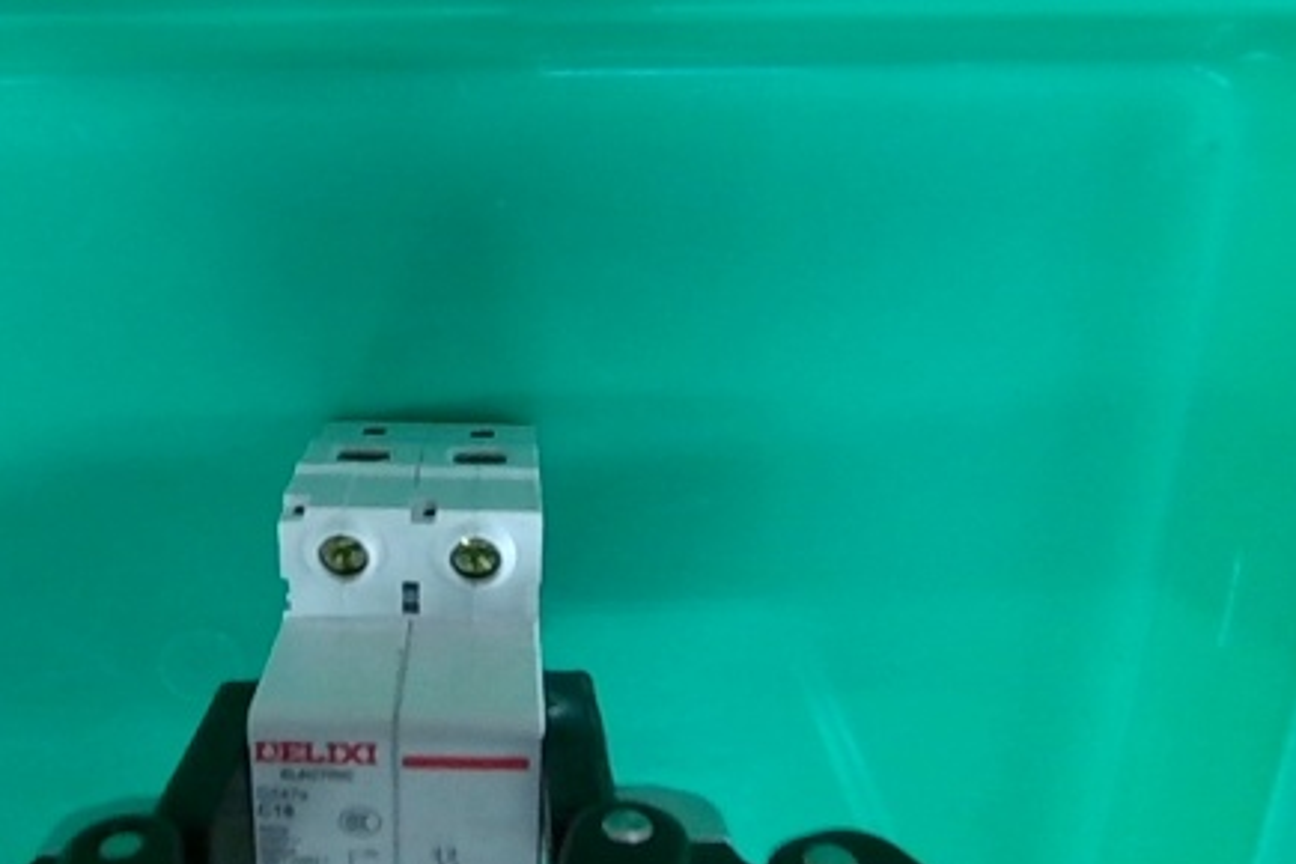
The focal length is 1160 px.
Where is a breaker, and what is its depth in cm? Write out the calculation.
Pixel: (394, 731)
Opposite edges: (248, 725), (543, 725)
Size in pixels = 543 − 248 = 295 px
Real size ≈ 3.5 cm
Depth = focal length × real size ÷ size in pixels = 1160 × 3.5 ÷ 295 = 13.8 cm
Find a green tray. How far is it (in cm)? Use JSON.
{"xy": [936, 269], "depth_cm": 18.6}
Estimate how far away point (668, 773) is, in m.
0.220
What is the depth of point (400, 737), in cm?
13.8
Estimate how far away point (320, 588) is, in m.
0.157
